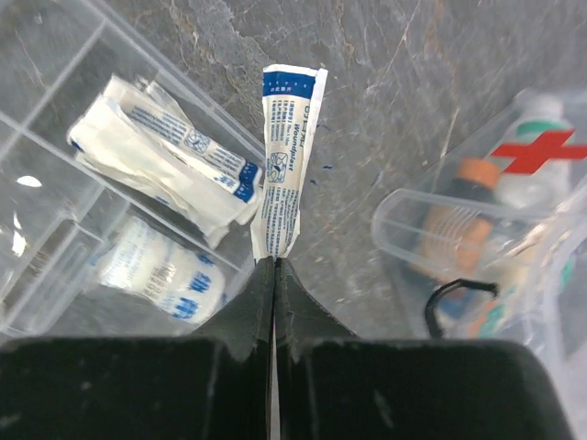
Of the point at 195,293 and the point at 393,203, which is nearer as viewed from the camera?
the point at 195,293

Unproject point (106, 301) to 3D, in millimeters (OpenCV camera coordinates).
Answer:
(-94, 41, 196)

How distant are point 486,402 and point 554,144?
0.929ft

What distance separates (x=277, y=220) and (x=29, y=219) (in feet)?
0.374

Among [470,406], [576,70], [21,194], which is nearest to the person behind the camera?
[470,406]

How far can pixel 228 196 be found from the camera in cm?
19.4

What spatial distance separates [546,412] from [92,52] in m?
0.197

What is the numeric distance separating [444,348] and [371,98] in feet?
0.803

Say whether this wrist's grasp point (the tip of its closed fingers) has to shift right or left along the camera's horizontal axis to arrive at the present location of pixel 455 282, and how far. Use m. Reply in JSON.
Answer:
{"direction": "right", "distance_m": 0.096}

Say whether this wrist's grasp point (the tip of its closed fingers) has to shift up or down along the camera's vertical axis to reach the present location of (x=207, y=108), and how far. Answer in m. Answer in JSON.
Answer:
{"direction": "up", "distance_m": 0.075}

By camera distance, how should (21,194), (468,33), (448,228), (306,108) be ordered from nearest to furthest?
(306,108) < (21,194) < (448,228) < (468,33)

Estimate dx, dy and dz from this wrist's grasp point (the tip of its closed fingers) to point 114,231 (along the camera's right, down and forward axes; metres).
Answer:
(-0.072, -0.012, 0.022)

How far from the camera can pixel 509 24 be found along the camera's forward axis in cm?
31.5

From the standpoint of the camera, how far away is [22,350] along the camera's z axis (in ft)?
0.106

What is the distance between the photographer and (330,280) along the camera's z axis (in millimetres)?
273

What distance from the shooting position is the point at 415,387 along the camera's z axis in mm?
31

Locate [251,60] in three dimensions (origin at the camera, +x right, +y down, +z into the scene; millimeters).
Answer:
(-22, -84, 210)

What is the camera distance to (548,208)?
0.923 feet

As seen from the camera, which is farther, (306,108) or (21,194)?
(21,194)

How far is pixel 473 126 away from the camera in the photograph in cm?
31.9

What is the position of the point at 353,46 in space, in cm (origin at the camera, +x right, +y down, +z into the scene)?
(3.6, -10.6, 24.2)

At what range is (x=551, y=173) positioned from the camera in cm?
26.7

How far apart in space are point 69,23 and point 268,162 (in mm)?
107

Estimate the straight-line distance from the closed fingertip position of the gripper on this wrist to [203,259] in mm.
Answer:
55

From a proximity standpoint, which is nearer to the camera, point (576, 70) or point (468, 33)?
point (468, 33)

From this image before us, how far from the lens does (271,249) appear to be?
0.147 m
